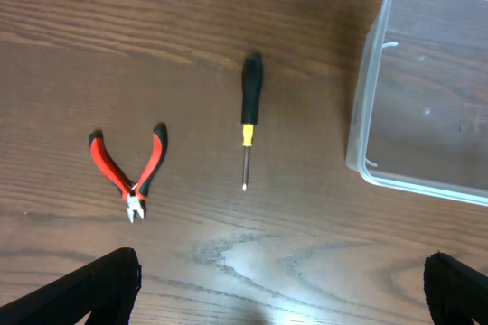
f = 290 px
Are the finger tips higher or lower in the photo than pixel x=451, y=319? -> Higher
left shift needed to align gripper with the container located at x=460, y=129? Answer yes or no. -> No
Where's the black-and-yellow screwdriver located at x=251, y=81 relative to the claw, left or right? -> left
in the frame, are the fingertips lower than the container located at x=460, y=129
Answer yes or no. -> Yes
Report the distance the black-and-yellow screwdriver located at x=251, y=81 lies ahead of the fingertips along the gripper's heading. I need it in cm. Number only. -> 26.5
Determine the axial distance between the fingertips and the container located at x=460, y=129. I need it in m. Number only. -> 0.255
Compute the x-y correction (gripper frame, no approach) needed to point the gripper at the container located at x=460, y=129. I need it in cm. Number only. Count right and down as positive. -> (20.8, 4.3)
